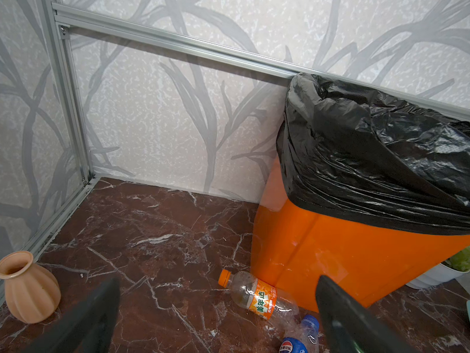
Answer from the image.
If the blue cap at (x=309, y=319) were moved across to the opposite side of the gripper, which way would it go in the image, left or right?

Left.

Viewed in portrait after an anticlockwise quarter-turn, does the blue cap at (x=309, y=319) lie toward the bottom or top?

Top.

